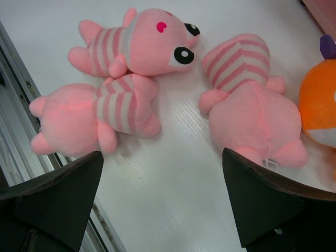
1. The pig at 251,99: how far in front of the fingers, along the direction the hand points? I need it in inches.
Approximately 3.9 in
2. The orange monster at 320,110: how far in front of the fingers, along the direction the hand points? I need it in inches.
Approximately 3.3 in
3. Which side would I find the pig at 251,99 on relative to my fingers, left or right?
Right
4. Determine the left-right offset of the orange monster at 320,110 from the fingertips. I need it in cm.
Right 17.8 cm
